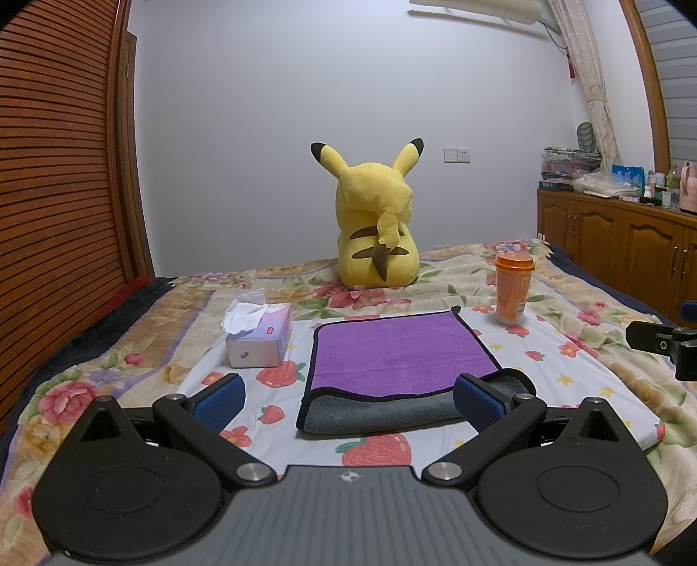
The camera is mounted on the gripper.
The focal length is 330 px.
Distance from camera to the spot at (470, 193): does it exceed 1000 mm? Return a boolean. true
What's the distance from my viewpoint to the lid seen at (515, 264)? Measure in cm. It's 55 cm away.
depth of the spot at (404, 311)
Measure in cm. Approximately 74 cm.
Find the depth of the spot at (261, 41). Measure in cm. About 140 cm.
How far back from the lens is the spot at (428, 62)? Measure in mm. I'd say 1520 mm.
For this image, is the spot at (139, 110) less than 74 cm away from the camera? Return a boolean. false
